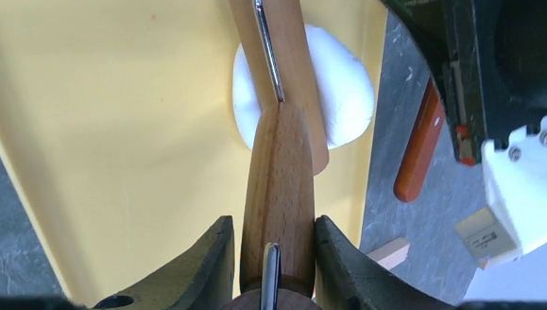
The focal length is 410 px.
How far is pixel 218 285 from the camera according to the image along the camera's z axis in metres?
0.11

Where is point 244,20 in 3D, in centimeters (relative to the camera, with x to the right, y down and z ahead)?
(-1.2, -5.7, 17.7)

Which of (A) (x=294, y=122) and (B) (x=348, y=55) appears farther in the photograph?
(B) (x=348, y=55)

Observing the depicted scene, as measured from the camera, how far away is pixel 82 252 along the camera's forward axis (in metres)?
0.21

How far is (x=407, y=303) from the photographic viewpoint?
7.1 cm

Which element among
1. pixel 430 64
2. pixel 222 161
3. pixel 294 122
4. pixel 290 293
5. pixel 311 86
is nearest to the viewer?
pixel 290 293

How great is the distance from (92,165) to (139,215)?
40mm

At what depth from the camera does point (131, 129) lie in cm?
19.7

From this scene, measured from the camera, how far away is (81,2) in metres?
0.16

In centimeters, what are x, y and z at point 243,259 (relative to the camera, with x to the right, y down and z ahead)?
(-0.9, 3.1, 12.0)

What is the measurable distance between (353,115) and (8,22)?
14.8 centimetres

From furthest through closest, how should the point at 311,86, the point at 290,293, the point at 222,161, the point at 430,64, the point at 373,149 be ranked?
the point at 373,149 → the point at 222,161 → the point at 430,64 → the point at 311,86 → the point at 290,293

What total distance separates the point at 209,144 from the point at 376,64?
0.419 feet

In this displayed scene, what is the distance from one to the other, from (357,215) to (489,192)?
16.8 cm

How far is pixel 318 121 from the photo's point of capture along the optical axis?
19.9cm

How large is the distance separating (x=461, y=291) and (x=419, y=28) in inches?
24.31

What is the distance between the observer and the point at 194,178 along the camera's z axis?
0.762 feet

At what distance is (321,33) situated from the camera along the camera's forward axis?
0.653ft

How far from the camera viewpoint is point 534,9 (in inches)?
5.93

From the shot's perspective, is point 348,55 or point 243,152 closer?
point 348,55

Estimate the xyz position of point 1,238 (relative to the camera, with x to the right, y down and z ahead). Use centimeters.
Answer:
(-12.2, 3.7, 18.0)

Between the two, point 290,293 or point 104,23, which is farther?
point 104,23

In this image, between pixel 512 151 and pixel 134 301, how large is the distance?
0.572 feet
